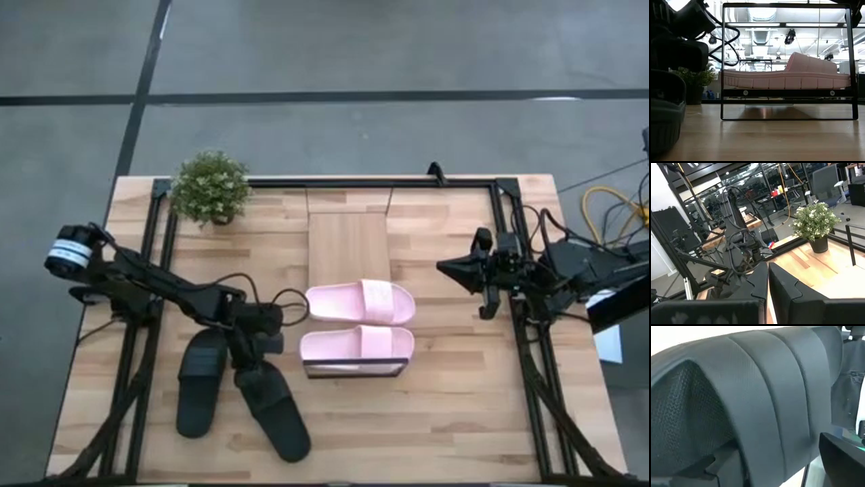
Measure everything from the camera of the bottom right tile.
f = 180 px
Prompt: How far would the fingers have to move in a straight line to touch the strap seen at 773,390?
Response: 35 mm

